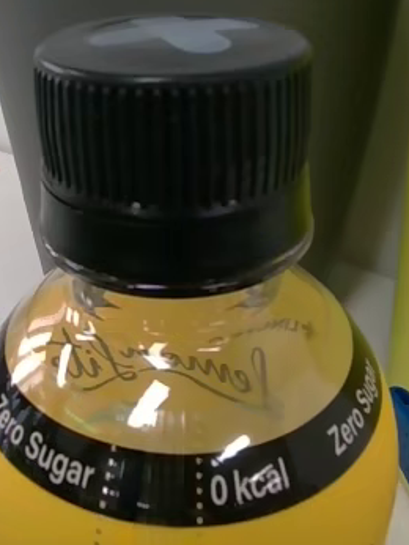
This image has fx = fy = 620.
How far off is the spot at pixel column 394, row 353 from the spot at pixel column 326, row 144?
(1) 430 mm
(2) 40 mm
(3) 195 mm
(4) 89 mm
4
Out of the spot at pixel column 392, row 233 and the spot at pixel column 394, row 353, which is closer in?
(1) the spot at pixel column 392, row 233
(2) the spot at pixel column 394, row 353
2
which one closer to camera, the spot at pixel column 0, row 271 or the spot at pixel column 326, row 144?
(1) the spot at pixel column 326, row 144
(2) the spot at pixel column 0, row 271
1
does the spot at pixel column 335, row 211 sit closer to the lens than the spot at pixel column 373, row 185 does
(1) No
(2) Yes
2
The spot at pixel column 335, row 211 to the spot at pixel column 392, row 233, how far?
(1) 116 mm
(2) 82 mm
1
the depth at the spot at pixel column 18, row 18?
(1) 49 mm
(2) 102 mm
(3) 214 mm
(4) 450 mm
3
